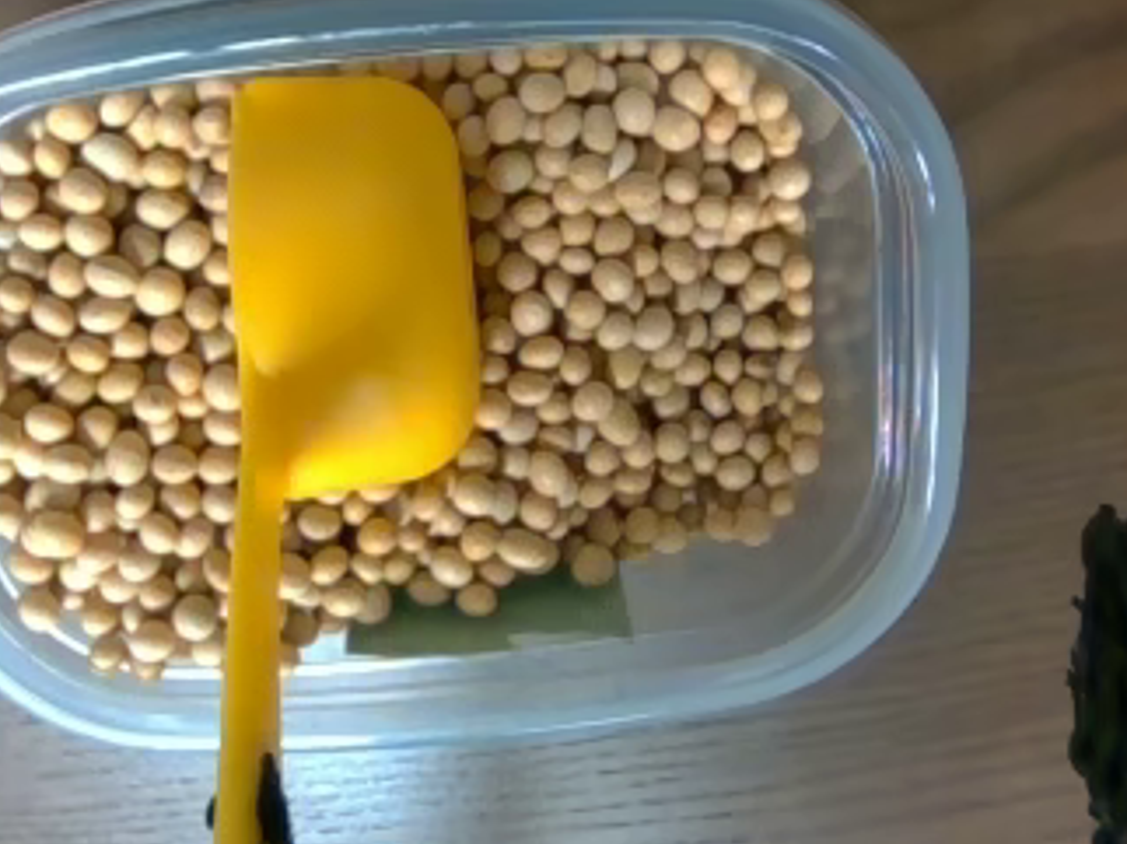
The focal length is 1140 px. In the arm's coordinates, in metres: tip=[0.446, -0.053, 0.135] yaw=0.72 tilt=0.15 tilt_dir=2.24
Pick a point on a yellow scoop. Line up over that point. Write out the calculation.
Yellow scoop: at (351, 250)
Where the gripper would land: (467, 376)
Error right in the picture ≈ -0.016 m
Error up in the picture ≈ 0.018 m
Picture right, in the arm's axes = (cos(yaw), sin(yaw)) = (cos(0.72), sin(0.72)) = (0.752, 0.659)
Picture up, in the arm's axes = (-sin(yaw), cos(yaw)) = (-0.659, 0.752)
Move = error right * picture right + error up * picture up = -0.016 * (0.752, 0.659) + 0.018 * (-0.659, 0.752) = (-0.024, 0.003) m
Target = tip + move = (0.446, -0.053) + (-0.024, 0.003) = (0.422, -0.050) m
Distance to move = sqrt((-0.024)^2 + 0.003^2) = 0.024 m
Already lined up (within 0.02 m)? 0.024 >= 0.02, so no
